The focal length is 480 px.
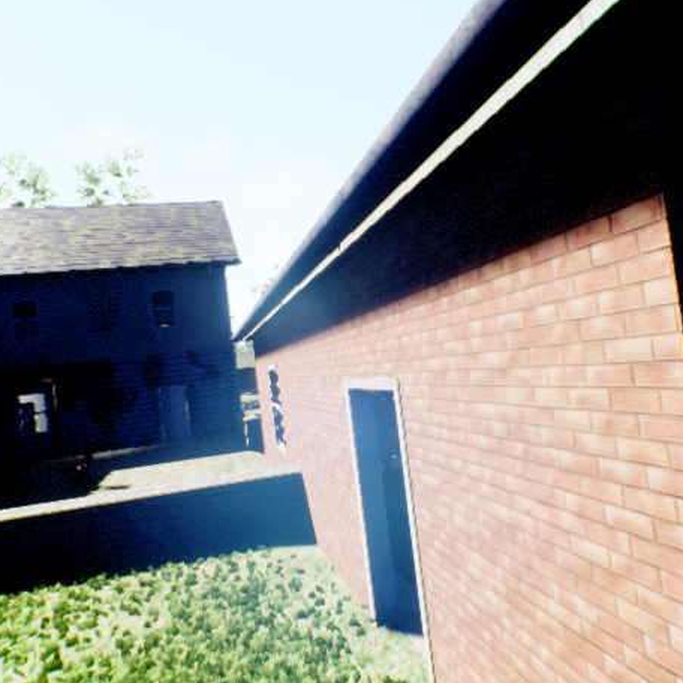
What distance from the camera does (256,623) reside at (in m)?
4.24

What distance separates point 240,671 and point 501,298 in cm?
336

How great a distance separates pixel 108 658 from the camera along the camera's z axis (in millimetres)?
3893

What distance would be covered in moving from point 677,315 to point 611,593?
1.00 metres

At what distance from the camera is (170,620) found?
4530mm

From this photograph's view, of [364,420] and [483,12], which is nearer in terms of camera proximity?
[483,12]

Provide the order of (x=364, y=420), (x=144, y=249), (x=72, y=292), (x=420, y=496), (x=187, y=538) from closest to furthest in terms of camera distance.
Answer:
(x=420, y=496)
(x=364, y=420)
(x=187, y=538)
(x=72, y=292)
(x=144, y=249)

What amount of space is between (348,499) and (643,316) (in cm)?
374

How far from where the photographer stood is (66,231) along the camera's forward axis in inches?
794

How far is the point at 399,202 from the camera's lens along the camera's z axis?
8.85 ft

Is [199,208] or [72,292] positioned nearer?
[72,292]

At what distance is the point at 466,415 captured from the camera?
99.2 inches

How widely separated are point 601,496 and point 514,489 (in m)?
0.49

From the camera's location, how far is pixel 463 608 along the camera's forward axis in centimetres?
274

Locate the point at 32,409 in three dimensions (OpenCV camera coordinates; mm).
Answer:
(-14095, 3116, 20632)

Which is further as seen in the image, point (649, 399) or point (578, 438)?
point (578, 438)

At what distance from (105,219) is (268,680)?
2241cm

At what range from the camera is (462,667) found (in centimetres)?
283

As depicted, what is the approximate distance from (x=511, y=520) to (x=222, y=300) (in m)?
18.0

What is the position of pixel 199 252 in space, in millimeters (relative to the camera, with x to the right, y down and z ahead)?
(-5909, -3668, 19505)

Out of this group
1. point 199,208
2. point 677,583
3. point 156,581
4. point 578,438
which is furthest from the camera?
point 199,208

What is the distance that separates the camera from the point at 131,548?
6244 millimetres

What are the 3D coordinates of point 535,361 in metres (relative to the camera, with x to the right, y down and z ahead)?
(0.77, 0.08, 1.99)
